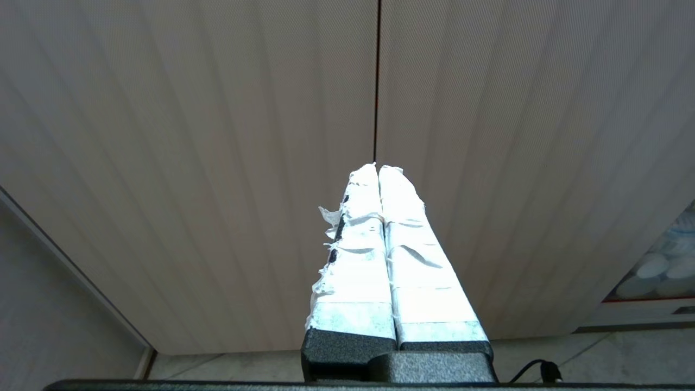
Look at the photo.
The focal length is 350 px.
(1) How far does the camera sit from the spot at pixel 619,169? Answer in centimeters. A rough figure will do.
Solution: Approximately 41 centimeters
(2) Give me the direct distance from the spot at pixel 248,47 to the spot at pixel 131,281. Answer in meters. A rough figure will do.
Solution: Approximately 0.42 meters
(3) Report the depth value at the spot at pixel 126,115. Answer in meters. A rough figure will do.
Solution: Approximately 0.34 meters
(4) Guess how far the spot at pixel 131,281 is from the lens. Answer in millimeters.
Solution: Approximately 536 millimeters
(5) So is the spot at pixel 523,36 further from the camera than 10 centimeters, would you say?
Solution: Yep
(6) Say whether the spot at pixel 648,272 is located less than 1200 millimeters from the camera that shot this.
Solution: Yep
